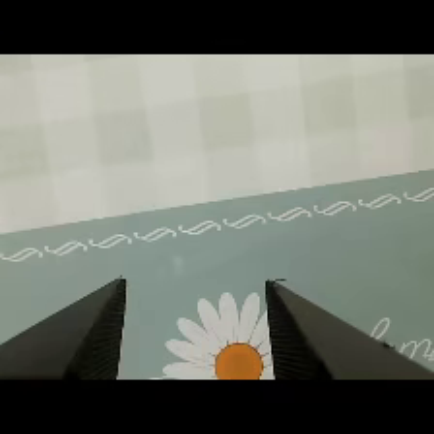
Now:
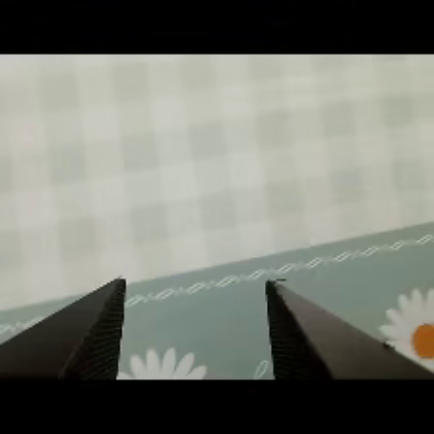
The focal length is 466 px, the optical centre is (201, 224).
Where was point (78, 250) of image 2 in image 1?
[125, 159]
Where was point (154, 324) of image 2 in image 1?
[225, 266]
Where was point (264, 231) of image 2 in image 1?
[394, 144]
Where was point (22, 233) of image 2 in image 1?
[49, 131]
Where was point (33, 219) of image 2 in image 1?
[64, 112]
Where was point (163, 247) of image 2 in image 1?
[244, 160]
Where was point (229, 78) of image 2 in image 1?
out of view
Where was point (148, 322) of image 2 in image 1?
[217, 263]
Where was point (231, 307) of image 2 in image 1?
[334, 249]
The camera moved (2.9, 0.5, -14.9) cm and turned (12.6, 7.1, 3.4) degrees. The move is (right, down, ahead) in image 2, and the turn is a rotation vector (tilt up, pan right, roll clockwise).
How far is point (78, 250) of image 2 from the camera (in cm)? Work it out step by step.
Match in image 1: (125, 159)
Lens distortion: small
Without the rotation = (125, 159) rotated by (-12.6, -7.1, -3.4) degrees = (64, 268)
Parallax in y = 268 - 250 = 18 px
Pixels from centre = 268 - 224 = 44 px
Depth = (focal length * move down - pixels from centre * move ahead) / parallax = (466 * 0.5 - 44 * (-14.9)) / 18 = (233 - (-655.6)) / 18 = 888.6 / 18 = 49.4 cm
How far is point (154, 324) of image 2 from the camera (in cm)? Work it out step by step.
Match in image 1: (225, 266)
Lens distortion: small
Without the rotation = (225, 266) rotated by (-12.6, -7.1, -3.4) degrees = (172, 373)
Parallax in y = 373 - 324 = 49 px
Pixels from centre = 373 - 224 = 149 px
Depth = (focal length * move down - pixels from centre * move ahead) / parallax = (466 * 0.5 - 149 * (-14.9)) / 49 = (233 - (-2220.1)) / 49 = 2453.1 / 49 = 50.1 cm
